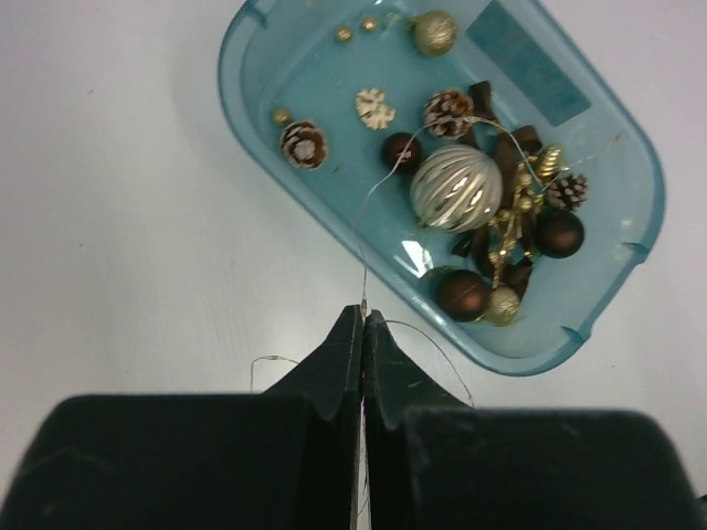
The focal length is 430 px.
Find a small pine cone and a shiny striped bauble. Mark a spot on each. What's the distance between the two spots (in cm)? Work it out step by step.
Small pine cone: at (450, 104), depth ≈ 37.4 cm
Shiny striped bauble: at (457, 184), depth ≈ 34.1 cm
Difference in the image plane ≈ 7.6 cm
Depth difference = 37.4 - 34.1 = 3.3 cm
Distance = sqrt(difference in the image plane^2 + depth difference^2) = sqrt(7.6^2 + 3.3^2) = 8.3 cm
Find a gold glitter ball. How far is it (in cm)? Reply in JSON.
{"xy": [345, 33], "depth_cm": 37.9}
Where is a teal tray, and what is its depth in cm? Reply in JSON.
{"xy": [283, 60], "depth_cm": 35.3}
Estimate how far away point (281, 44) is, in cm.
33.6
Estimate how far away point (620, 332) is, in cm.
46.9
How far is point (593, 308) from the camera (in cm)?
36.1
